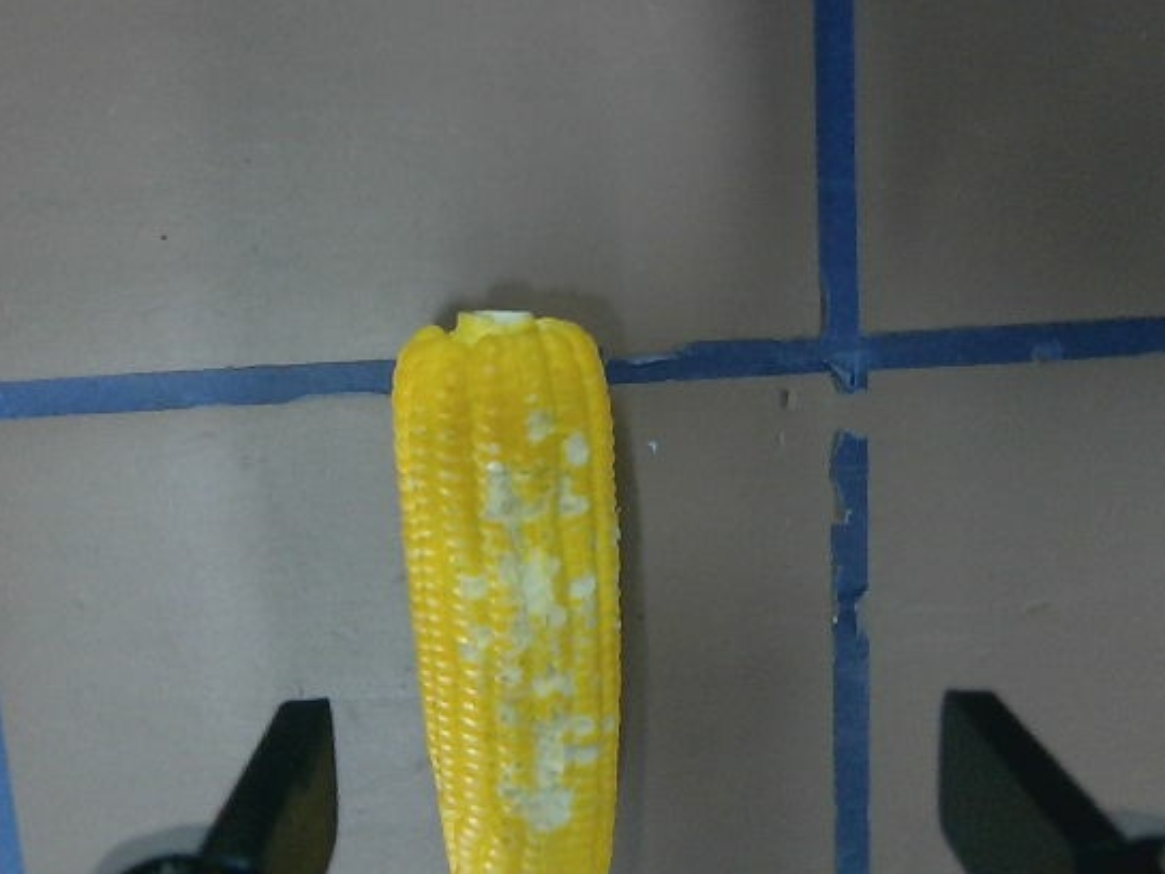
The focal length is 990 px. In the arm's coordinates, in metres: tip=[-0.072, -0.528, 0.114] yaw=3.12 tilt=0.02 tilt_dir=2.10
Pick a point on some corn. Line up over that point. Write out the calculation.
Corn: pixel (500, 401)
Going straight down, the gripper lands at: (604, 574)
Error right in the image ≈ -0.023 m
Error up in the image ≈ 0.042 m
Image right, in the arm's axes = (cos(yaw), sin(yaw)) = (cos(3.12), sin(3.12)) = (-1.000, 0.022)
Image up, in the arm's axes = (-sin(yaw), cos(yaw)) = (-0.022, -1.000)
Move = error right × image right + error up × image up = -0.023 × (-1.000, 0.022) + 0.042 × (-0.022, -1.000) = (0.022, -0.043) m
Target = tip + move = (-0.072, -0.528) + (0.022, -0.043) = (-0.050, -0.571) m
Distance to move = √(0.022² + (-0.043)²) = 0.048 m
Already lined up (within 0.02 m)? 0.048 ≥ 0.02, so no
